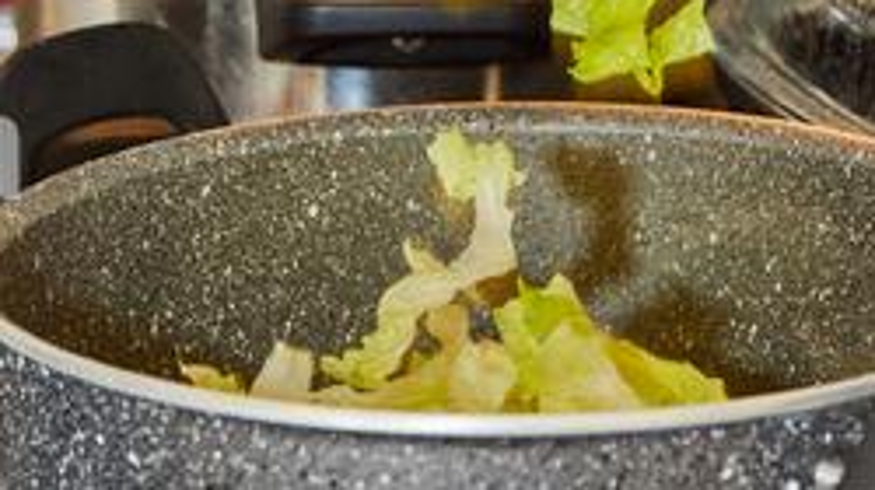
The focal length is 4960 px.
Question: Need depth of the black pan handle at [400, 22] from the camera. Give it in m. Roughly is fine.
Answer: approx. 1.62 metres

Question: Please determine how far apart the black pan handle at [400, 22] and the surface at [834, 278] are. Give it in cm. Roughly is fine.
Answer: approx. 30 centimetres

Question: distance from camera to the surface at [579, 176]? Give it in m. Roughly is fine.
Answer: approx. 1.37 metres

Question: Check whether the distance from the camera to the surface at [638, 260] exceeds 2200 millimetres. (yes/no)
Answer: no

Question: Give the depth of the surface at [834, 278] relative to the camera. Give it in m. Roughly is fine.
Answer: approx. 1.35 metres

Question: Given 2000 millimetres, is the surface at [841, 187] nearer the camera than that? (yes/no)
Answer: yes

